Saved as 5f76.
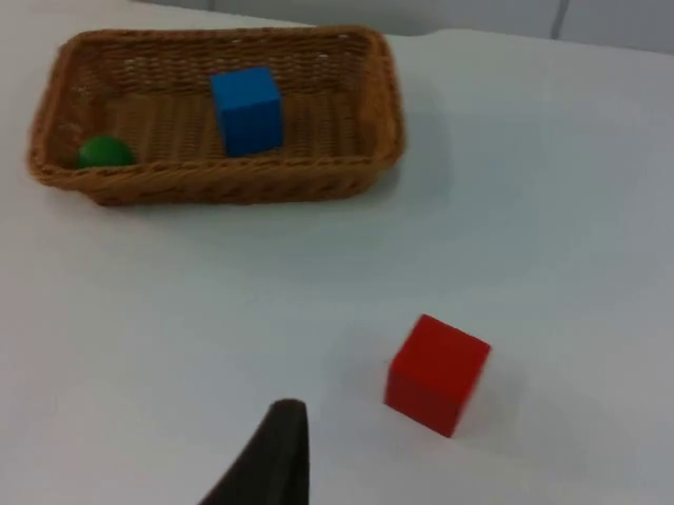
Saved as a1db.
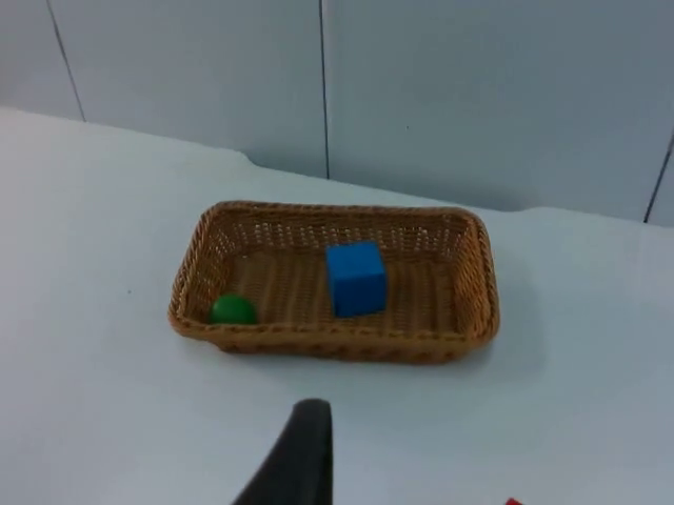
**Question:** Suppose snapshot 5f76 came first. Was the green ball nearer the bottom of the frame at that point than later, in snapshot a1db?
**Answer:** no

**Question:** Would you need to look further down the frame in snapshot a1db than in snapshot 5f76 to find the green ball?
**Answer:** yes

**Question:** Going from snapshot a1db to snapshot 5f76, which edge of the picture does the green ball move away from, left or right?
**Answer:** right

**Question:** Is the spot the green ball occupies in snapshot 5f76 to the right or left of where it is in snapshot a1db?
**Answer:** left

